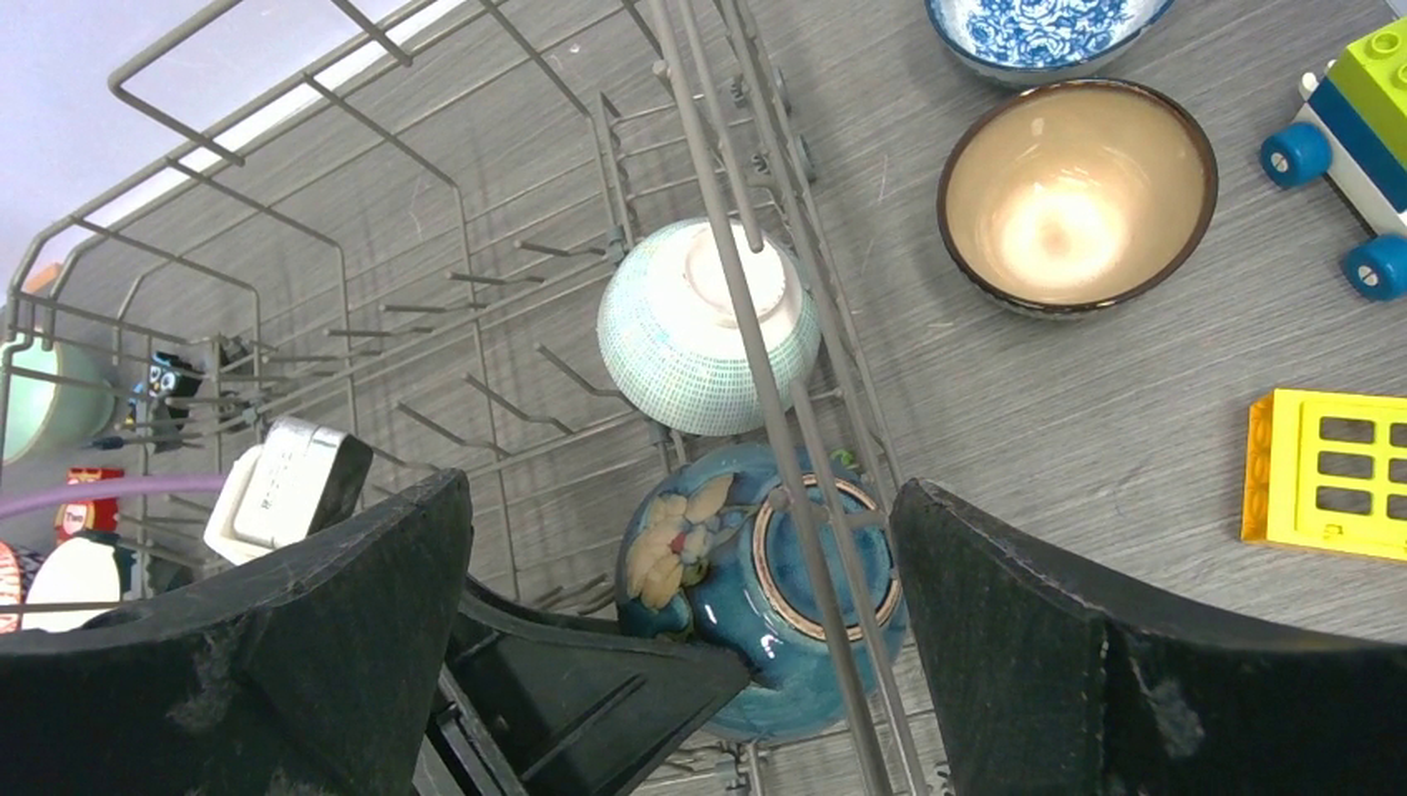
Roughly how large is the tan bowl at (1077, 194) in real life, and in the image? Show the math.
True size ~ 10.7 cm
Edges: (1037, 88), (1117, 302)
Size in pixels = sqrt((1117 - 1037)**2 + (302 - 88)**2) = 228 px
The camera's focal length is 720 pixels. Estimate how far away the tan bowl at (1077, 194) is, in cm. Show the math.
Depth = focal length * true size / size in pixels = 720 * 10.7 / 228 = 33.8 cm
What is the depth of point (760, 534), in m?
0.249
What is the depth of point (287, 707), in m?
0.082
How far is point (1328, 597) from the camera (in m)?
0.303
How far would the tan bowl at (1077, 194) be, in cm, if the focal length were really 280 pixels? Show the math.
Depth = focal length * true size / size in pixels = 280 * 10.7 / 228 = 13.1 cm
